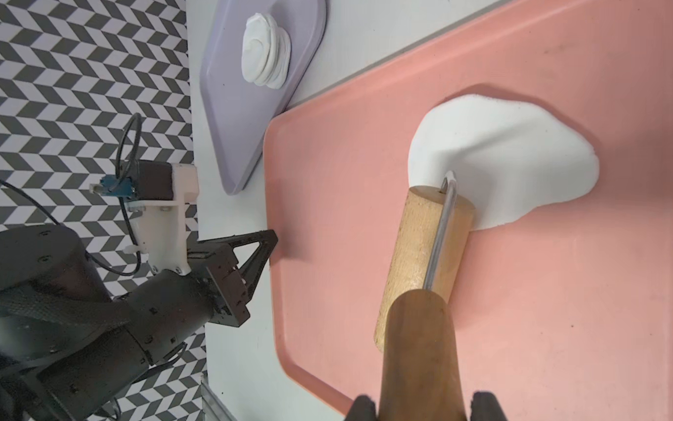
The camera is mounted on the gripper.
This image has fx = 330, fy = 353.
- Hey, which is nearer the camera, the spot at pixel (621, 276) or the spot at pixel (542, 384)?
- The spot at pixel (621, 276) sits closer.
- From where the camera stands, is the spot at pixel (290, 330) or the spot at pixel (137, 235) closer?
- The spot at pixel (137, 235) is nearer the lens.
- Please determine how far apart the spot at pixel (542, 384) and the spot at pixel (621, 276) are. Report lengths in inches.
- The distance is about 2.8 inches.
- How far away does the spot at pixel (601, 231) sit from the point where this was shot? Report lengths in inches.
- I'd estimate 5.4 inches.
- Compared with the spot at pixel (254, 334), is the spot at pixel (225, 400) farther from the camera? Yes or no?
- Yes.
